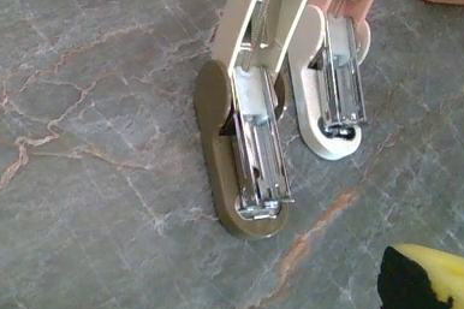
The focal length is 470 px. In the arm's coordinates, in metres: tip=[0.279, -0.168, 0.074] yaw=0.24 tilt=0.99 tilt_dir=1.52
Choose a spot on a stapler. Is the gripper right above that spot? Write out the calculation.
Stapler: at (241, 85)
Spot straight below the gripper: (94, 297)
Error right in the image ≈ 0.045 m
Error up in the image ≈ 0.072 m
Image right, in the arm's axes = (cos(yaw), sin(yaw)) = (cos(0.24), sin(0.24)) = (0.971, 0.238)
Image up, in the arm's axes = (-sin(yaw), cos(yaw)) = (-0.238, 0.971)
Move = error right × image right + error up × image up = 0.045 × (0.971, 0.238) + 0.072 × (-0.238, 0.971) = (0.027, 0.081) m
Goal = tip + move = (0.279, -0.168) + (0.027, 0.081) = (0.306, -0.087) m
Length of the move = √(0.027² + 0.081²) = 0.085 m
Lined up (within 0.02 m)? 0.085 ≥ 0.02, so no
